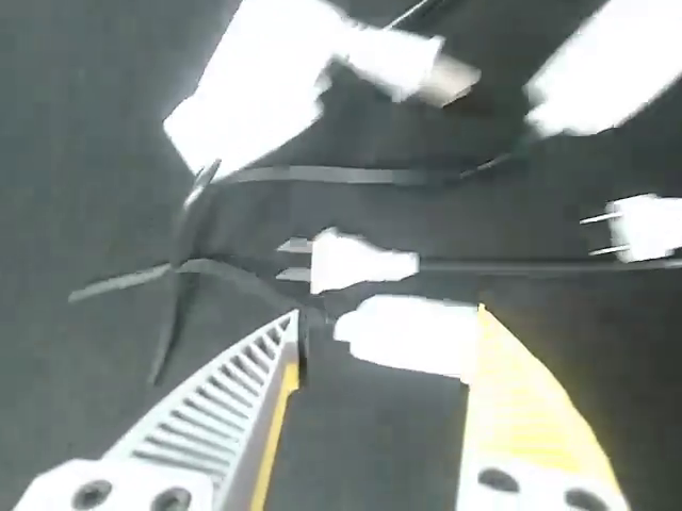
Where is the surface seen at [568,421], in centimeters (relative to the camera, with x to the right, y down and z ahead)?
(4.3, 3.2, 9.1)

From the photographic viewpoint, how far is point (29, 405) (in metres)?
0.283

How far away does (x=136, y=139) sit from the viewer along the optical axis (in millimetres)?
246

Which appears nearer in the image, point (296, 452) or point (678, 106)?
point (678, 106)

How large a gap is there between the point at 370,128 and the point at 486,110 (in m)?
0.053

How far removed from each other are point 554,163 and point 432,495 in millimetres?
172

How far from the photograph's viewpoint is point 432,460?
0.243m

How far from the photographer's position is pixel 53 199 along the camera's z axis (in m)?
0.258

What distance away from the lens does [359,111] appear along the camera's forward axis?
0.739ft

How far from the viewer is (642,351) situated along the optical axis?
21.8cm

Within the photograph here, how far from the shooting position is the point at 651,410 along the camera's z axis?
0.721ft

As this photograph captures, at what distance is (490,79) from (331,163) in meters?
0.080

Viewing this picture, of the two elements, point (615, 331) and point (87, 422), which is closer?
point (615, 331)

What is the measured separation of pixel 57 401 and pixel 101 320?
60mm

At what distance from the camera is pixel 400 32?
0.214 metres

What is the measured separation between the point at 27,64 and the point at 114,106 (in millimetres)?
55

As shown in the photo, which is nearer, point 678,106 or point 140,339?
point 678,106

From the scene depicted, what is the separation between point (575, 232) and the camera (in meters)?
0.217

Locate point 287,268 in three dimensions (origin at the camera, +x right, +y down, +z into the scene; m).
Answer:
(-0.026, 0.008, 0.238)

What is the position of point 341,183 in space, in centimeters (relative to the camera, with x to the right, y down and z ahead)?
(0.1, -3.4, 23.2)

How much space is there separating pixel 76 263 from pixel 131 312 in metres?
0.040
